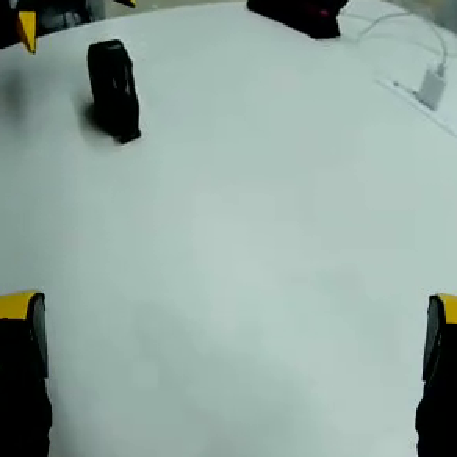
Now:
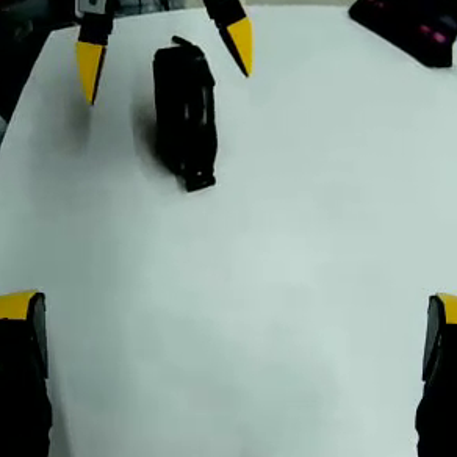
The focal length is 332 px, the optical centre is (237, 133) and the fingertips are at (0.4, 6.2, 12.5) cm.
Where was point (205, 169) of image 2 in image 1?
[133, 127]
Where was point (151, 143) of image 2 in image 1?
[90, 117]
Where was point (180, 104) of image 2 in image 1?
[109, 79]
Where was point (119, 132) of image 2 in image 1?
[66, 118]
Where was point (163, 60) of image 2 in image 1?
[94, 53]
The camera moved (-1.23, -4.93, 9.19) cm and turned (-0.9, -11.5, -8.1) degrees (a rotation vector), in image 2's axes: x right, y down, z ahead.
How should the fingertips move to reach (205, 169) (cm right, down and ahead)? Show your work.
In image 1: (133, 127)
Lens distortion: small
Corrected for the turn = (133, 127) rotated by (0.9, 11.5, 8.1) degrees = (205, 113)
Shift in y = 113 - 169 = -56 px
Pixels from centre = 113 - 133 = -20 px
Depth = (focal length * move down - pixels from centre * move ahead) / shift = (332 * (-4.93) - (-20) * 9.19) / (-56) = (-1636.76 - (-183.8)) / (-56) = -1452.96 / (-56) = 25.9 cm
Right of the camera = (x - centre x) * depth / focal length = (205 - 237) * 25.9 / 332 = -2.5 cm
Down from the camera = (y - centre y) * depth / focal length = (169 - 133) * 25.9 / 332 = 2.8 cm
From the fingertips = (right, down, depth) - fingertips = (-2.5, 2.8, 25.9) - (0.4, 6.2, 12.5) = (-2.9, -3.4, 13.4) cm
Between the fingers? no
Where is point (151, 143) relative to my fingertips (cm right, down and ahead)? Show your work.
In image 1: (90, 117)
Lens distortion: noticeable, but triangulation still works here
Corrected for the turn = (90, 117) rotated by (0.9, 11.5, 8.1) degrees = (168, 98)
Shift in y = 98 - 143 = -45 px
Pixels from centre = 98 - 133 = -35 px
Depth = (focal length * move down - pixels from centre * move ahead) / shift = (332 * (-4.93) - (-35) * 9.19) / (-45) = (-1636.76 - (-321.65)) / (-45) = -1315.11 / (-45) = 29.2 cm
Right of the camera ~ -7.8 cm
Down from the camera ~ 0.9 cm
From the fingertips = (right, down, depth) - fingertips = (-7.8, 0.9, 29.2) - (0.4, 6.2, 12.5) = (-8.2, -5.3, 16.7) cm
Between the fingers? no
